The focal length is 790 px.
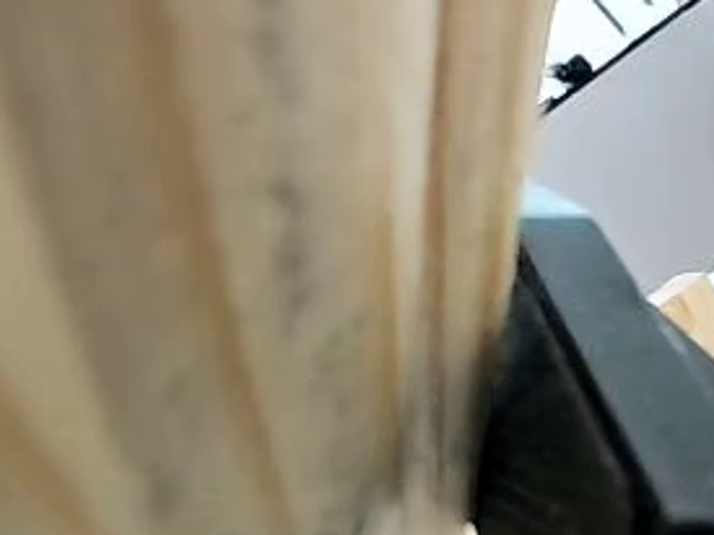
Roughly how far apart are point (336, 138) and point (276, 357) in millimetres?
16

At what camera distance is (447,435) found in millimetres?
71

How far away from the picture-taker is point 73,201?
0.150 ft

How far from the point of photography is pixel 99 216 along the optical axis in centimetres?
4.7

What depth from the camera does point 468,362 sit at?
0.07 m

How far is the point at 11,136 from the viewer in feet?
0.14

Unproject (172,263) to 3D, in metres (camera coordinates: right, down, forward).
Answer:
(-0.012, 0.000, 0.050)

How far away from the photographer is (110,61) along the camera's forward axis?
43mm

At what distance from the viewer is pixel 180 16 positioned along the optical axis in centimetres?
4.3

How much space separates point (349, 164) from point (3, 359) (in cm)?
2.6

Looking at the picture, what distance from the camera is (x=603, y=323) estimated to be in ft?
0.23

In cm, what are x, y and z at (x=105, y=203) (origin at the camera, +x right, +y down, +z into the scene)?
(-1.5, -0.4, 4.7)

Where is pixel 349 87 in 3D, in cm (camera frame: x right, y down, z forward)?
(0.0, -1.2, 5.2)

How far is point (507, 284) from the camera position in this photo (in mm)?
71
